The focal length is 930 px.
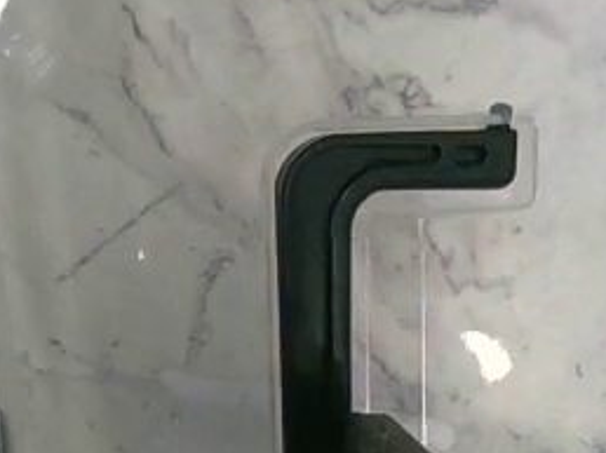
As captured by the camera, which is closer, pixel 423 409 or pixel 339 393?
pixel 339 393

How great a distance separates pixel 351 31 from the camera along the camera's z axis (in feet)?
0.612

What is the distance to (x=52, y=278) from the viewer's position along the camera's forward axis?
18.4 cm

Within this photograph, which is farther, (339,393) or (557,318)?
(557,318)

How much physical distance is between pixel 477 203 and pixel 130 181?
7.0 cm

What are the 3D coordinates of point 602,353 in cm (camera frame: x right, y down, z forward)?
(6.2, 2.7, 19.7)

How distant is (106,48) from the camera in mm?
182

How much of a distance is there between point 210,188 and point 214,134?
1.1 cm

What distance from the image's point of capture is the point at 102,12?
7.14 inches

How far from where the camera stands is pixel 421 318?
0.192m

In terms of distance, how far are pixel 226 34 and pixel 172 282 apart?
50 millimetres

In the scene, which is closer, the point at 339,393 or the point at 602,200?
the point at 339,393

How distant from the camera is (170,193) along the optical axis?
18.5 centimetres

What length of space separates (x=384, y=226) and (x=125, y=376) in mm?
61

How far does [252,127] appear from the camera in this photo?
0.186 metres

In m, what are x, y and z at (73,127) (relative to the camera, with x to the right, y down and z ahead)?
(-0.045, -0.019, 0.182)

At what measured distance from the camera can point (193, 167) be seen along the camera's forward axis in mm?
185
